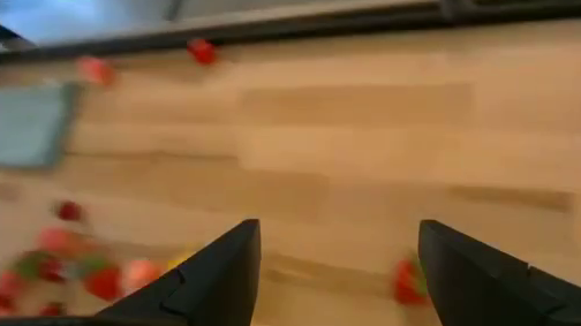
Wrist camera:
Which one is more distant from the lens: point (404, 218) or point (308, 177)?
Point (308, 177).
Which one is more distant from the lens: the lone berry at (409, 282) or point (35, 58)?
Point (35, 58).
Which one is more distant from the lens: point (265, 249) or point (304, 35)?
Point (304, 35).
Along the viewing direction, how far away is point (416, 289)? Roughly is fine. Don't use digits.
Twenty-seven centimetres.
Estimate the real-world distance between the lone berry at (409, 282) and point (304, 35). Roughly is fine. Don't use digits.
Twenty-six centimetres.
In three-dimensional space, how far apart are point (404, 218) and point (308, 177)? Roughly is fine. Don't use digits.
Nine centimetres.
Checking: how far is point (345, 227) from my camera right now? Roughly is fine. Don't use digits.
Thirty-one centimetres.
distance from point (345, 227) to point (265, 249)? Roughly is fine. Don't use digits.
Seven centimetres.
